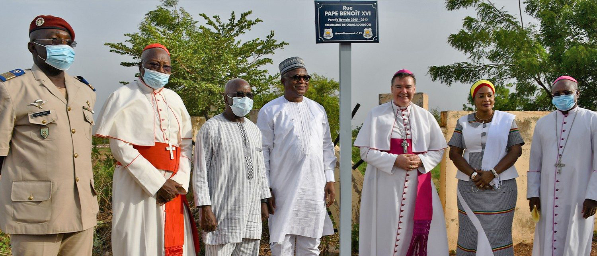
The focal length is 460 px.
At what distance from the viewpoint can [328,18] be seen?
3918mm

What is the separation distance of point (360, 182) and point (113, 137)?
3.41 metres

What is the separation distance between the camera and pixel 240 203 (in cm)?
365

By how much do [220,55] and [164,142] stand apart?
4.95 metres

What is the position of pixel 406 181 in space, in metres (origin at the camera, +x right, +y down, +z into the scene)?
(1.04, 0.52, 4.43)

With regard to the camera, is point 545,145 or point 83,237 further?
point 545,145

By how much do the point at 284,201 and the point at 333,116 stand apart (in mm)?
4727

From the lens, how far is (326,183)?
436 cm

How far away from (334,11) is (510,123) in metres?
2.11

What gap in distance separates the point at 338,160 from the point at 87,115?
10.7ft

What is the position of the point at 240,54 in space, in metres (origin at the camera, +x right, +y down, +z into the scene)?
(-1.13, -1.43, 8.95)

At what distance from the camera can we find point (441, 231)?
450cm

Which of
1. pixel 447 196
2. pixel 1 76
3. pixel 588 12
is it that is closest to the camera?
pixel 1 76

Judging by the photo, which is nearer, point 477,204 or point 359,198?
point 477,204

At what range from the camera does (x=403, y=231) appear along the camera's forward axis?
4.43 meters

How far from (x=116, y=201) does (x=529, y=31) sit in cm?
1379

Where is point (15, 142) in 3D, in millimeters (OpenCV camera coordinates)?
(-1860, 97, 3002)

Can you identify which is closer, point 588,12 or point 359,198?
point 359,198

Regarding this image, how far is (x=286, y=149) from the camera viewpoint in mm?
4145

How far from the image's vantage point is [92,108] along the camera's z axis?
350 centimetres

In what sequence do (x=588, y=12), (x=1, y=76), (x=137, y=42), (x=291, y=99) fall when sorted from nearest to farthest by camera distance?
1. (x=1, y=76)
2. (x=291, y=99)
3. (x=137, y=42)
4. (x=588, y=12)

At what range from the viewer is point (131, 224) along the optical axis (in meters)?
3.38

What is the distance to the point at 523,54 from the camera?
12727 mm
